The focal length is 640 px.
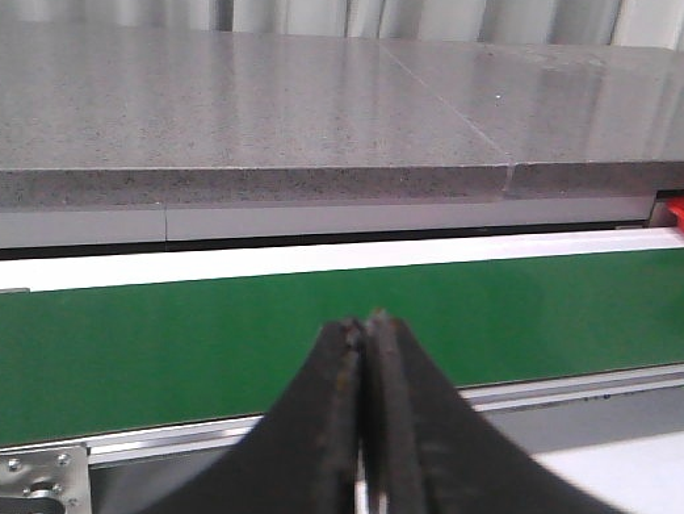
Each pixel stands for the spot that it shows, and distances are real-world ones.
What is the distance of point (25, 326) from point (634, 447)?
445 mm

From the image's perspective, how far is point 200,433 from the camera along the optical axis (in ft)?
1.27

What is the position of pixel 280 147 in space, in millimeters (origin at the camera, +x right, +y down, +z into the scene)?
(-68, -120, 703)

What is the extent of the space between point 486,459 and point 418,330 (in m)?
0.41

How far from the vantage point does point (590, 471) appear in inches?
18.36

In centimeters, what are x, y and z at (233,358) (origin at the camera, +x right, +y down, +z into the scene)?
(-7.2, 6.7, 43.8)

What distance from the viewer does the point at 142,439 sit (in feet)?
1.25

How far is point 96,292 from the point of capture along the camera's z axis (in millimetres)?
490

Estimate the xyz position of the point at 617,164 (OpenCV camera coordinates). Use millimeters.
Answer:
(321, -107, 740)

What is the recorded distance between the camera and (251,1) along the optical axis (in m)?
1.20

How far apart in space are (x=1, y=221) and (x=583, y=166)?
0.62 meters

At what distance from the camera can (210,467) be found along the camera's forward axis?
0.07 meters

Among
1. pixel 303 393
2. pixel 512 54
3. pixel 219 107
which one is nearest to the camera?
pixel 303 393

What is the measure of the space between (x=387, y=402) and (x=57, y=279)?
0.60m

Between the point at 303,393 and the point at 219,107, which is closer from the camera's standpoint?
the point at 303,393

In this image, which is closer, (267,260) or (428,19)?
(267,260)

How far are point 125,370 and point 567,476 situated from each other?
0.31 metres

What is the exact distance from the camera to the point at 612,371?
0.45 metres

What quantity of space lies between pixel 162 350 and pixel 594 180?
53.6cm

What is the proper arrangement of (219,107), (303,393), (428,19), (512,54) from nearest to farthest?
(303,393)
(219,107)
(512,54)
(428,19)

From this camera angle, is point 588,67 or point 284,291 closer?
point 284,291

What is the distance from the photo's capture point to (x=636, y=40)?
1.39 meters

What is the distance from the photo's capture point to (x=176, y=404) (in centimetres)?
39.9
